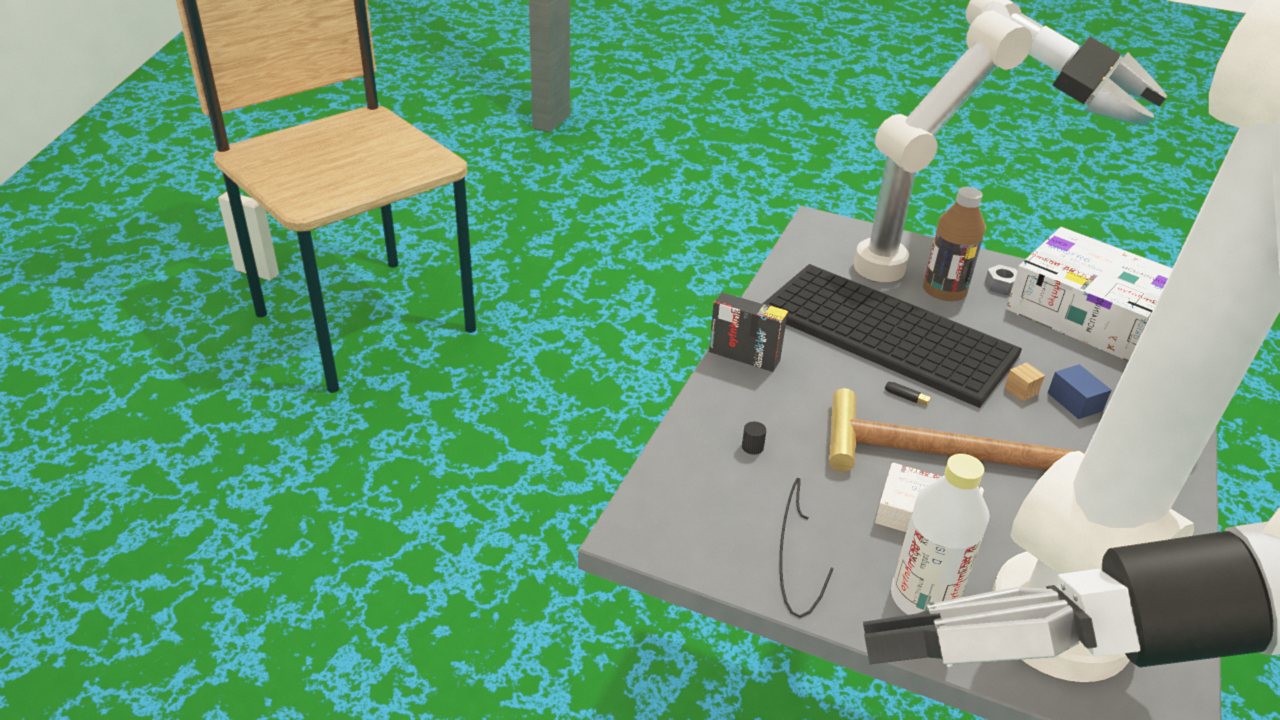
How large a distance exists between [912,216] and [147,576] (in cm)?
229.2

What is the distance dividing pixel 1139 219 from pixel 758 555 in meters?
2.676

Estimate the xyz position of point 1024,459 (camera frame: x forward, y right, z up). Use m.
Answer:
(1.110, 0.413, -0.107)

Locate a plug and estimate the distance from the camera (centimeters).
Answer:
(906, 393), 120.4 centimeters

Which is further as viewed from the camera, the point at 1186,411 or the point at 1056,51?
the point at 1056,51

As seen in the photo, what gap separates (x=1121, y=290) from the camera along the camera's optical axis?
1284 mm

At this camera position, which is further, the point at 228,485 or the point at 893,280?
the point at 228,485

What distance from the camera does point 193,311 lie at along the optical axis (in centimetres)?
263.1

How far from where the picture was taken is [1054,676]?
90.8 cm

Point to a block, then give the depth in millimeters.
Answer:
[1079, 391], 1182 millimeters

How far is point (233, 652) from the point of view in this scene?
6.008 ft

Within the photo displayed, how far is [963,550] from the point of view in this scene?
896 millimetres

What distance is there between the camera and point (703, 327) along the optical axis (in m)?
2.657

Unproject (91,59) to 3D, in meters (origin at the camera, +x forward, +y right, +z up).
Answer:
(3.515, -1.865, 1.022)

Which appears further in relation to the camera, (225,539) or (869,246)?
(225,539)

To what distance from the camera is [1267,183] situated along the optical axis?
677 millimetres

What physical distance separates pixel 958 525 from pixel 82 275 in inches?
101.45

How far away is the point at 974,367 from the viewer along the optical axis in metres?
1.235

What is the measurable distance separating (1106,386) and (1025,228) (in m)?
2.072
